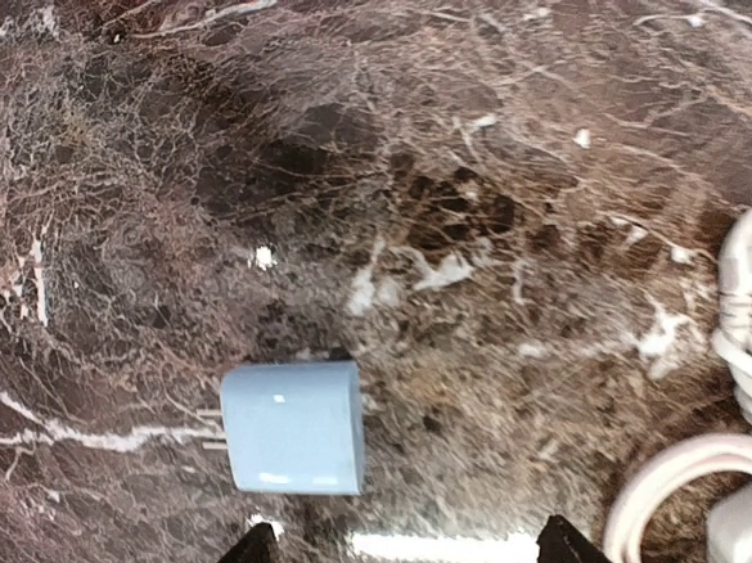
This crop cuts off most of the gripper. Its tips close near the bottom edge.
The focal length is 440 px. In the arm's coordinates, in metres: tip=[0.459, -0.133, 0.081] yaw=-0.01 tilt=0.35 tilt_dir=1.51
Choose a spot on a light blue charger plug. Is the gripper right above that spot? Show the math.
Light blue charger plug: pixel (292, 417)
Going straight down, the gripper lands at: (406, 444)
Offset right in the picture ≈ -0.034 m
Offset up in the picture ≈ 0.021 m
Picture right, in the arm's axes = (cos(yaw), sin(yaw)) = (cos(-0.01), sin(-0.01)) = (1.000, -0.010)
Picture up, in the arm's axes = (-sin(yaw), cos(yaw)) = (0.010, 1.000)
Move = offset right × picture right + offset up × picture up = -0.034 × (1.000, -0.010) + 0.021 × (0.010, 1.000) = (-0.034, 0.021) m
Target = tip + move = (0.459, -0.133) + (-0.034, 0.021) = (0.425, -0.112) m
Length of the move = √((-0.034)² + 0.021²) = 0.040 m
Lined up (within 0.02 m)? 0.040 ≥ 0.02, so no
